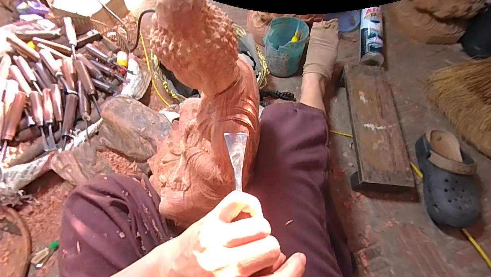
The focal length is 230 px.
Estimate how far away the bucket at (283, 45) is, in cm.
65.5
